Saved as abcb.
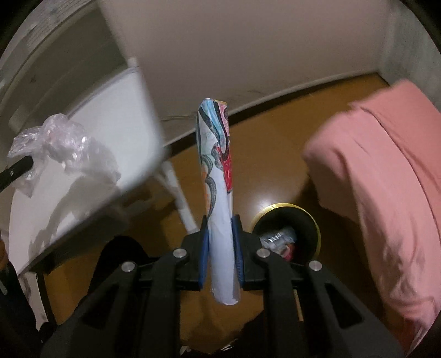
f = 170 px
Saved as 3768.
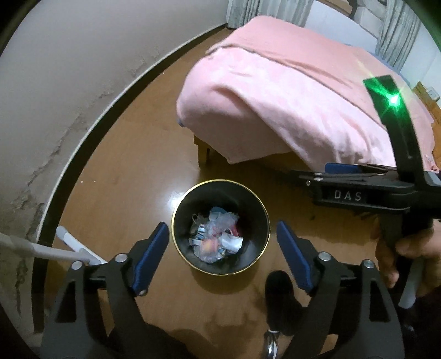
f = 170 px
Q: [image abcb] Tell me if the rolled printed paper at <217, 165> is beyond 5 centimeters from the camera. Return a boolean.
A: true
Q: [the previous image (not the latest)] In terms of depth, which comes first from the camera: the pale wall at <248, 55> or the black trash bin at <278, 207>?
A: the black trash bin
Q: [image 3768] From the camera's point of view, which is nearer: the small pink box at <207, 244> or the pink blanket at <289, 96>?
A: the pink blanket
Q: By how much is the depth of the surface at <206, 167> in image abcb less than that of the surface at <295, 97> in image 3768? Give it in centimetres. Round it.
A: 23 centimeters
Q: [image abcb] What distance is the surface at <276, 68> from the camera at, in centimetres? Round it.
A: around 79 centimeters
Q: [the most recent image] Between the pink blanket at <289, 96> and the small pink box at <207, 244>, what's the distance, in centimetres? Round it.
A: around 49 centimeters
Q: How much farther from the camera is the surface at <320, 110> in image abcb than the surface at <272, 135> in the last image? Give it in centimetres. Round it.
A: 67 centimeters
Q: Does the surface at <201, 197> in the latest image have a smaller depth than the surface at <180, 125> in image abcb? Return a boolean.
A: true
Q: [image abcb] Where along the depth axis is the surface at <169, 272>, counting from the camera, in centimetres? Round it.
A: around 6 centimeters
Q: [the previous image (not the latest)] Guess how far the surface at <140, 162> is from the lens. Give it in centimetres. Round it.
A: around 18 centimeters
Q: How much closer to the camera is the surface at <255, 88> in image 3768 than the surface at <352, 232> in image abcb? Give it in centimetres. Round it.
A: 16 centimeters
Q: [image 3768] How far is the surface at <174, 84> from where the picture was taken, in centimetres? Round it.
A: around 96 centimeters
